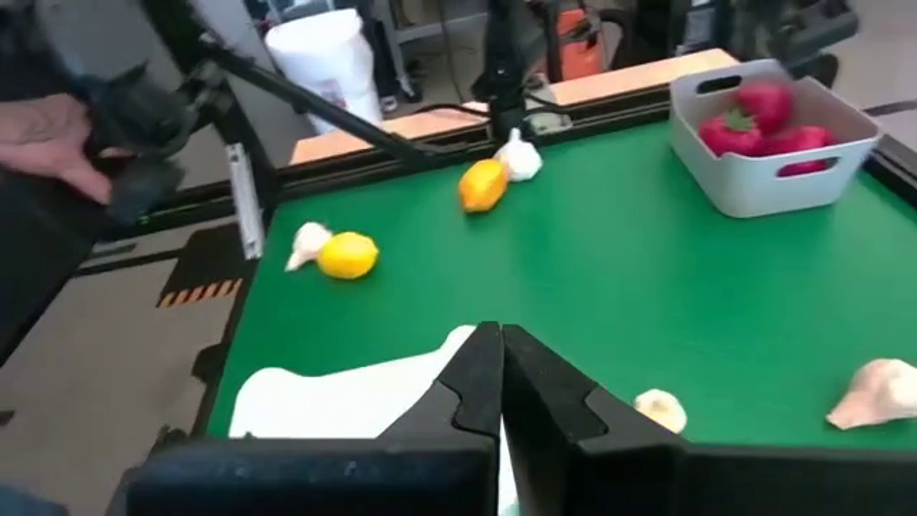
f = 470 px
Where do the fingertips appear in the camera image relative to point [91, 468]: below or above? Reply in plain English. The fingertips appear above point [91, 468] in the camera image.
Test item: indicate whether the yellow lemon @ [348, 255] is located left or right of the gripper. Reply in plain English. Confirmed: left.
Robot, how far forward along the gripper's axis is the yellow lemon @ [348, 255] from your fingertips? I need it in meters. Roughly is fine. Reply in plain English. The yellow lemon @ [348, 255] is 0.39 meters ahead.
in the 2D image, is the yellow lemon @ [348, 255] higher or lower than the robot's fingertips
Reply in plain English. The yellow lemon @ [348, 255] is higher in the 2D image.
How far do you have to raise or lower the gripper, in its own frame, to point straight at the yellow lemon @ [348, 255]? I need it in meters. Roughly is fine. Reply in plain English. Go 0.12 meters down.
